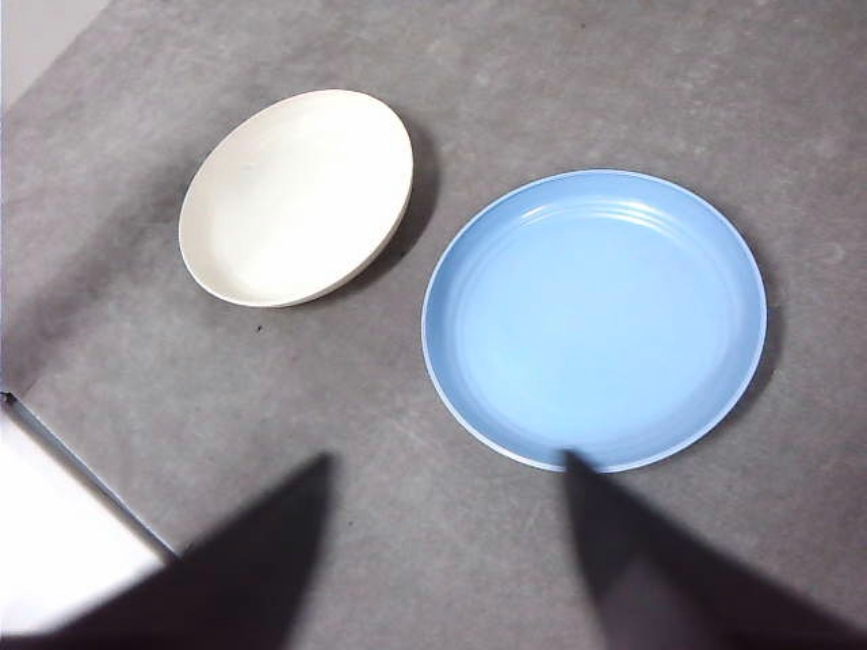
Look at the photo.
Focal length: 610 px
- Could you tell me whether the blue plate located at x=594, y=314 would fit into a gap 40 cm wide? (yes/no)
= Yes
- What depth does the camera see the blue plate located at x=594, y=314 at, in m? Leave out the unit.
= 0.383
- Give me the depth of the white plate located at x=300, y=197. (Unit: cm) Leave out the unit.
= 49.9
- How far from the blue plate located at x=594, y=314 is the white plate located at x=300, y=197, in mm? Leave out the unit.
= 260
